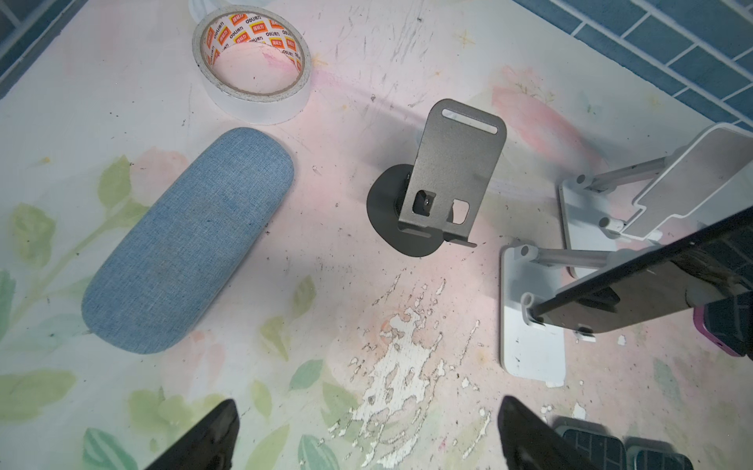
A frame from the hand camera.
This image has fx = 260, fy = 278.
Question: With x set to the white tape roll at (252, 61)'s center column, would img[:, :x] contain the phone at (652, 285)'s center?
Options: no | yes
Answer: no

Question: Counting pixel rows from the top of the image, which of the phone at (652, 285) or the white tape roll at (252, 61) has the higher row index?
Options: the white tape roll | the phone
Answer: the phone

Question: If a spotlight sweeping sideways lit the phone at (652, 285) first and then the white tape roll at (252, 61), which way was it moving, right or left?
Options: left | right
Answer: left

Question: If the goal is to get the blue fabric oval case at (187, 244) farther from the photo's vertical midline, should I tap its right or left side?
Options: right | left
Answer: right

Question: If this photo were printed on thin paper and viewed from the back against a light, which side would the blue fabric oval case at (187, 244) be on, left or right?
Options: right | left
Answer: right

